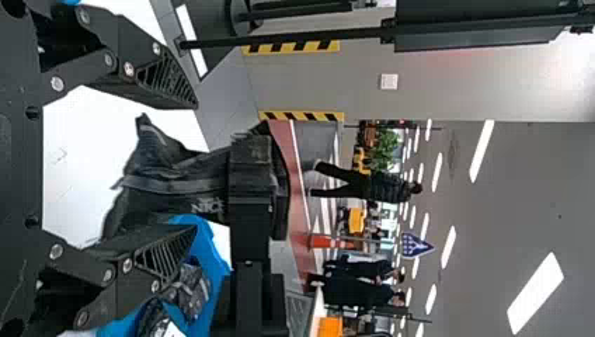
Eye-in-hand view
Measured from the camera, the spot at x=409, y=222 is 659.6 centimetres away.
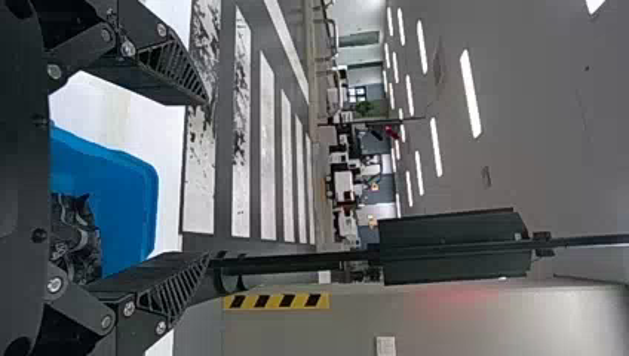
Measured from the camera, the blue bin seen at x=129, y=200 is 43.2 centimetres away.
